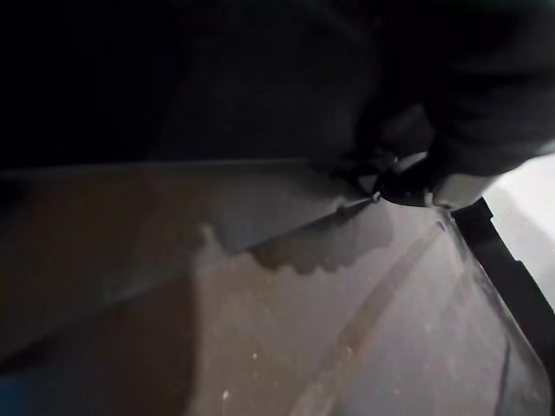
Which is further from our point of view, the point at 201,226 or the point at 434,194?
the point at 434,194

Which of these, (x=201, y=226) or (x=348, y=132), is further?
(x=348, y=132)

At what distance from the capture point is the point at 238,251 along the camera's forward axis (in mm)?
69

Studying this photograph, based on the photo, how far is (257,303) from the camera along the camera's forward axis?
0.068 meters

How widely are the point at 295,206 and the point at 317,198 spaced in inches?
0.52

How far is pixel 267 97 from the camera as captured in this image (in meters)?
0.064

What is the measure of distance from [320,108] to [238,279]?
0.053 meters

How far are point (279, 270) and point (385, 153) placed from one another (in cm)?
6.2

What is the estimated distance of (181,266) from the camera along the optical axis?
60mm

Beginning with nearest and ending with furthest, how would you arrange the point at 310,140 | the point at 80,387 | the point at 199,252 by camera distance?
the point at 80,387, the point at 199,252, the point at 310,140

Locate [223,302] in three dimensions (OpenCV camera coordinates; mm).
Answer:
(-15, 21, 62)

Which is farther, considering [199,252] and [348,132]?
[348,132]

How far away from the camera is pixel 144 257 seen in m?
0.056

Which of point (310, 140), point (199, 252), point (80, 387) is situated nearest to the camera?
point (80, 387)

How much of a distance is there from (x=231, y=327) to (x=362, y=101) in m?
0.070

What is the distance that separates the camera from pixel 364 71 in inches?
2.51

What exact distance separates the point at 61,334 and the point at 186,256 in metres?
0.025

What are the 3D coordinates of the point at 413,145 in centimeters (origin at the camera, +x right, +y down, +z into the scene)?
(4.5, -2.5, 9.3)

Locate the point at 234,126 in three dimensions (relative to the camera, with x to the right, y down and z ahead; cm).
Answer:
(-1.3, -2.3, 6.7)

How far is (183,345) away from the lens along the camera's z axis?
0.054m

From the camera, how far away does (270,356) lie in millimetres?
64

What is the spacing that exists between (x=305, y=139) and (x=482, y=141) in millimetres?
47

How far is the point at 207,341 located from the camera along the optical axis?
0.188ft
